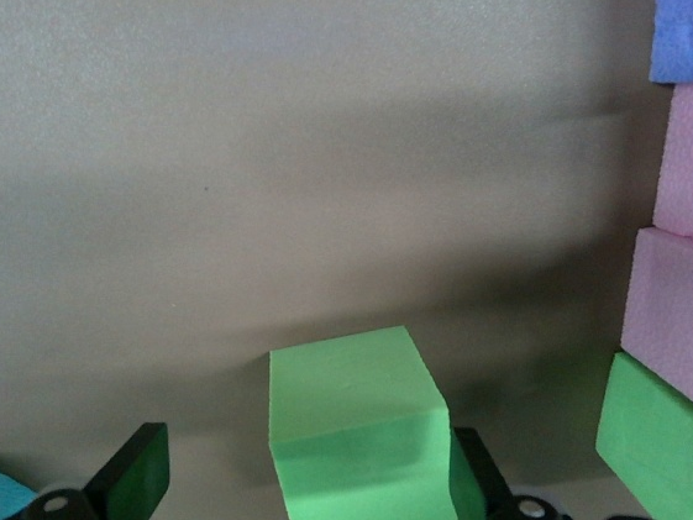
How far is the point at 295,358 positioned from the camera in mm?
195

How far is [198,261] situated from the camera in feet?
0.618

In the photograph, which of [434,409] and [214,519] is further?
[214,519]

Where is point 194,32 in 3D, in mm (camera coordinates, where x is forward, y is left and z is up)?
(162, 52, 77)

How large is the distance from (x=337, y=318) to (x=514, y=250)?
3.18 inches

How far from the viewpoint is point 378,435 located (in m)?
0.152

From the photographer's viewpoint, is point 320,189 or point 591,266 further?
point 591,266

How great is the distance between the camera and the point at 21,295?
0.183m

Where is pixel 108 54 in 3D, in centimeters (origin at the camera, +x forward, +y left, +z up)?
(16.1, 8.1, 6.9)

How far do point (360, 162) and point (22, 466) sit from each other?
0.653ft

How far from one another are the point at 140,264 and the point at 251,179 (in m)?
0.055

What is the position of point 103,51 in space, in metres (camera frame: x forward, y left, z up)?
(0.160, 0.082, 0.070)

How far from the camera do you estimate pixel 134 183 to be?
0.175 meters

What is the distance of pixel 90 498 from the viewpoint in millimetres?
108

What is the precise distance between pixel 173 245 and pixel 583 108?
16.9 centimetres

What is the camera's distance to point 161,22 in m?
0.160

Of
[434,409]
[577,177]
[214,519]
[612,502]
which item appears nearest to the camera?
[434,409]

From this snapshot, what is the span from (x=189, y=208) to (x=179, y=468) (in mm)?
124

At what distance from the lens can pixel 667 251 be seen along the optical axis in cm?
19.2

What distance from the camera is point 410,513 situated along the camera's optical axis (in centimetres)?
16.4

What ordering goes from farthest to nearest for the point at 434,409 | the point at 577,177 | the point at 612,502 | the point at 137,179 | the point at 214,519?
the point at 612,502, the point at 214,519, the point at 577,177, the point at 137,179, the point at 434,409

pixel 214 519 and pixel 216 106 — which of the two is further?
pixel 214 519
